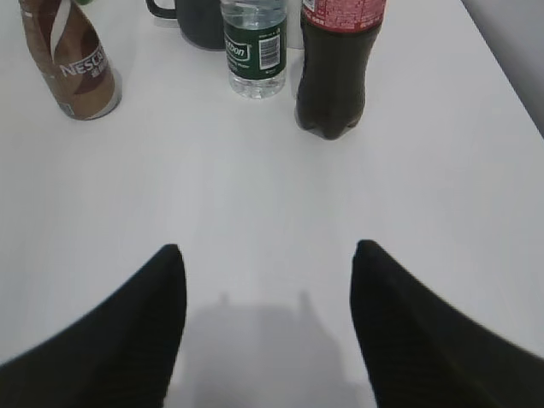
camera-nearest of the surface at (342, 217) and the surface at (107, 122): surface at (342, 217)
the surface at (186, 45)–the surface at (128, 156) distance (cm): 17
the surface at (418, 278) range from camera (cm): 30
